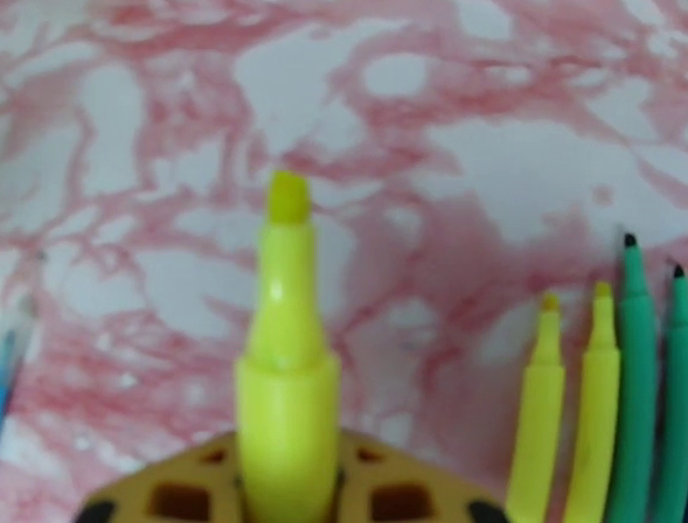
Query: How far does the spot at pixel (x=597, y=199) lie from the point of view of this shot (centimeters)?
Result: 17.8 cm from the camera.
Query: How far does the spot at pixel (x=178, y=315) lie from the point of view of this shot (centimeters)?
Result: 18.2 cm from the camera.
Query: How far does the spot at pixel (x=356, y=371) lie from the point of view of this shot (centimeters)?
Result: 17.1 cm from the camera.
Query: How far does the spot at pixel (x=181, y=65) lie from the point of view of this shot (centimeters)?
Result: 21.3 cm from the camera.
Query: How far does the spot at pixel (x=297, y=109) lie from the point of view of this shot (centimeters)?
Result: 20.0 cm from the camera.
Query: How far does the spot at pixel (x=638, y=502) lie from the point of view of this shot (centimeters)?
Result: 13.4 cm from the camera.
